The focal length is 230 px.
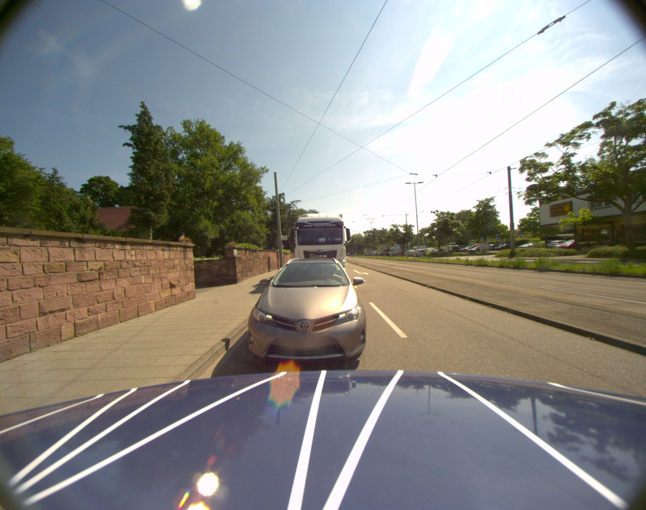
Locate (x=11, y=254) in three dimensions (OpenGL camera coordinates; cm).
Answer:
(-471, 5, -342)

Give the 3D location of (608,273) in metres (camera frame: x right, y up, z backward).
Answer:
(11.24, -0.62, -8.98)

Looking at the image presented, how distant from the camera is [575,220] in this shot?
2280 centimetres

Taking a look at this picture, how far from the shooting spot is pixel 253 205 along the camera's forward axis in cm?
3109

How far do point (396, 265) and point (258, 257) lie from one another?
14.4 meters

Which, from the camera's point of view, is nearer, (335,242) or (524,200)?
(335,242)

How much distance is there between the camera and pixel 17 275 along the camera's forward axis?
347 centimetres

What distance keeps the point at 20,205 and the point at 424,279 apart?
136ft

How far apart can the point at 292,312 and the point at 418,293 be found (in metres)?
7.10

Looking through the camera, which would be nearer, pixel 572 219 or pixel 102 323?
pixel 102 323

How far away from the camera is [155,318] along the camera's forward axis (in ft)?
19.7

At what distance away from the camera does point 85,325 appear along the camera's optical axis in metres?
4.40

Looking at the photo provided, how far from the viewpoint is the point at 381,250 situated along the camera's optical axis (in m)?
76.1

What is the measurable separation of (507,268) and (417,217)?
54.0 ft

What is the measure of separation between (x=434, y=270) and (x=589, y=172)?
12.6 m

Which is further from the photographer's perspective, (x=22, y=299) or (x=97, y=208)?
(x=97, y=208)

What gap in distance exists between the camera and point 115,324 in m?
5.03

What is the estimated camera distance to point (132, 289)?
18.2ft

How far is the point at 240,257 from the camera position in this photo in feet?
44.2

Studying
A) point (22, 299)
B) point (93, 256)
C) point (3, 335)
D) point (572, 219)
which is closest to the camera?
point (3, 335)

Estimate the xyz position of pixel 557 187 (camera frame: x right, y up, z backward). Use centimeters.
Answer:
(1918, 575, -1868)

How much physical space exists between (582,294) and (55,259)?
13.1m

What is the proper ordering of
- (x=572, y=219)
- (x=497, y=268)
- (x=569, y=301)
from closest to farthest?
(x=569, y=301)
(x=497, y=268)
(x=572, y=219)
